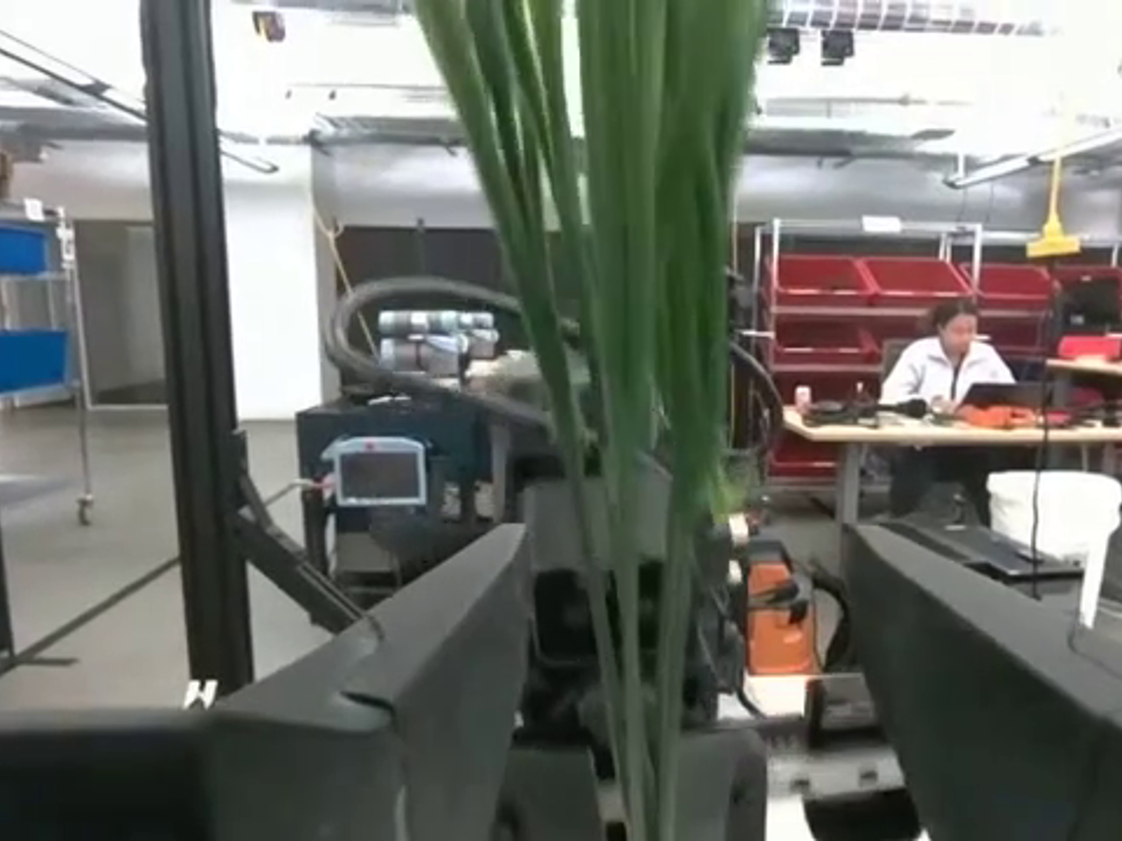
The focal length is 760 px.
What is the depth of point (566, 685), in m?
0.217
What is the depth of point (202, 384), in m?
0.526
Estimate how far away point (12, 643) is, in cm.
260.9
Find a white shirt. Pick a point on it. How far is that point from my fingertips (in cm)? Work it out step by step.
Where the fingertips would meet: at (695, 552), depth ~ 10.9 cm
White shirt: at (926, 377), depth ~ 335.3 cm
Ahead = object depth - fingertip depth = 335.3 - 10.9 = 324.4 cm
Right of the fingertips ~ 134.8 cm
Down from the fingertips ~ -22.7 cm
Distance = sqrt(ahead**2 + right**2 + down**2) = sqrt(324.4**2 + 134.8**2 + (-22.7)**2) = 352.0 cm
